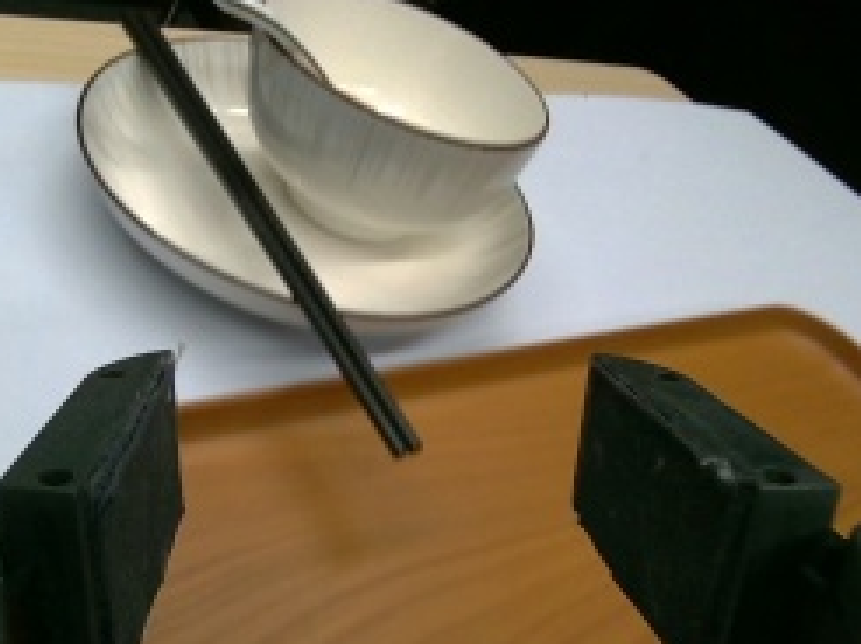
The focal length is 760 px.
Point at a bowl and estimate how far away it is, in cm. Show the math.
Pixel: (400, 138)
Endpoints: (254, 43), (503, 192)
Span in pixels = √((503 − 254)² + (192 − 43)²) = 290 px
Actual span ≈ 10.0 cm
Depth = focal length × actual span ÷ span in pixels = 760 × 10.0 ÷ 290 = 26.2 cm
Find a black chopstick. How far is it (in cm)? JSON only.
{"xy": [386, 418], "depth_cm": 21.1}
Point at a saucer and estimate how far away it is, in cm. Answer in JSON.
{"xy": [411, 281], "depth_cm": 30.0}
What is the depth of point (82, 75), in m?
0.383
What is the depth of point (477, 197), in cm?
27.1
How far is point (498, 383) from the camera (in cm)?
27.8
